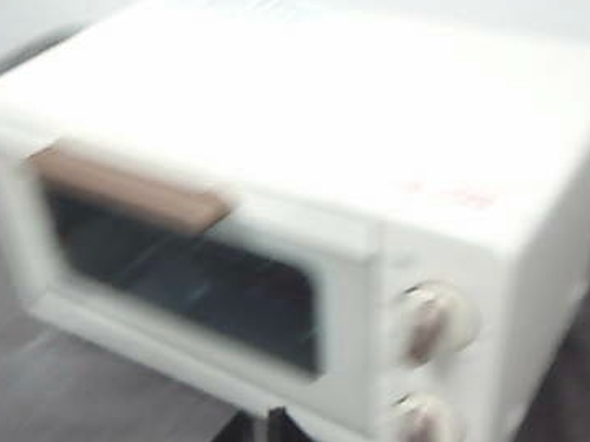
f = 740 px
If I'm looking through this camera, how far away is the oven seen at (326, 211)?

13.8 inches or so.

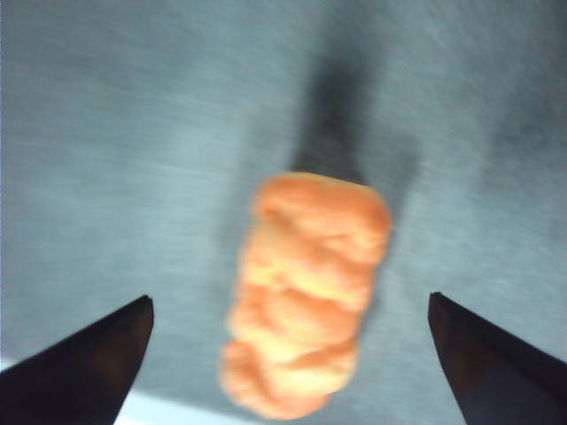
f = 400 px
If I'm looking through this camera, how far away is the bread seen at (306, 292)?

5.8 inches or so.

